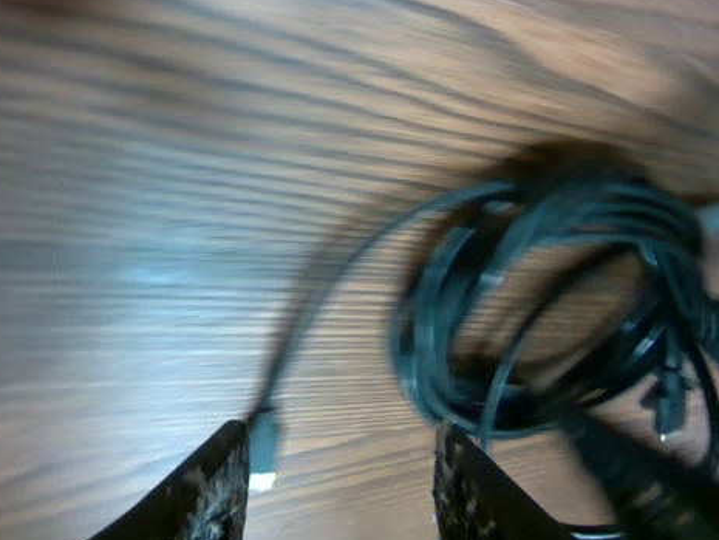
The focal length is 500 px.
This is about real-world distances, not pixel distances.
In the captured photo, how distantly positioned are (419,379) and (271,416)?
0.178 ft

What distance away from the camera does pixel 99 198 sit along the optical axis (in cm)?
11.3

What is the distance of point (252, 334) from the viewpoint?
0.505 feet

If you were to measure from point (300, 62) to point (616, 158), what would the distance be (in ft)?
0.334

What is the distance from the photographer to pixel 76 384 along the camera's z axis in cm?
14.5

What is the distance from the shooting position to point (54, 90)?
3.79 inches

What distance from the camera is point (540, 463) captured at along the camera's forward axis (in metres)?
0.287

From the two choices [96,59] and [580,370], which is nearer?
[96,59]

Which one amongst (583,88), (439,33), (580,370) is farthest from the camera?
(580,370)

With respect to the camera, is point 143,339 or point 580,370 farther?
point 580,370

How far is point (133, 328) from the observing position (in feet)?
0.455

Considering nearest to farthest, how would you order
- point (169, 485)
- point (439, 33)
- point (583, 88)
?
1. point (169, 485)
2. point (439, 33)
3. point (583, 88)

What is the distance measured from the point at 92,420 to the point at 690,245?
203mm

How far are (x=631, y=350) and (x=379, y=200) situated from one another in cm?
13.3

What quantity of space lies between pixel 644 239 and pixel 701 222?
24 mm

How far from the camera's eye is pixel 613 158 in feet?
0.502

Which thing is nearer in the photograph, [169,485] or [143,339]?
[169,485]

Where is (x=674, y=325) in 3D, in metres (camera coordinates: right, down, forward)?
(0.117, 0.021, 0.188)

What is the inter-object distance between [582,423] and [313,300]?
0.103 m

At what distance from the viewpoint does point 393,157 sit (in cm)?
12.9

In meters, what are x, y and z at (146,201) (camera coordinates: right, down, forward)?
(-0.050, -0.016, 0.116)

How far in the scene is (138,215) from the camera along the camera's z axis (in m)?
0.118

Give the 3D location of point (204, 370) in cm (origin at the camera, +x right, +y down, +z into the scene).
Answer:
(-4.9, 3.2, 15.8)
